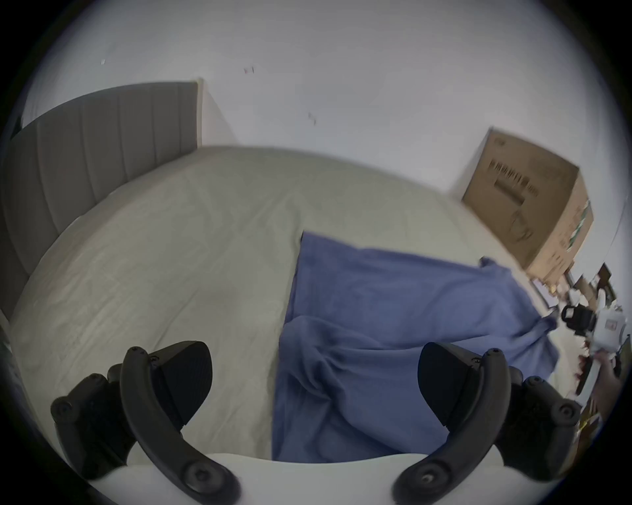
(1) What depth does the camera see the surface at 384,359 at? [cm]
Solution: Estimated at 15.2 centimeters.
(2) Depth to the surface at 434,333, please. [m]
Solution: Roughly 0.195 meters from the viewpoint.
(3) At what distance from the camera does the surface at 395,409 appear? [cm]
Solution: Roughly 11.6 centimeters from the viewpoint.
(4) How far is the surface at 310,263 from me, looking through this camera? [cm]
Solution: Depth: 24.9 centimeters.
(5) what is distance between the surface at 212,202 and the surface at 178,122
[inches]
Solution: I'd say 25.6 inches.
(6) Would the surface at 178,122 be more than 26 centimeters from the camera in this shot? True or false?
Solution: True
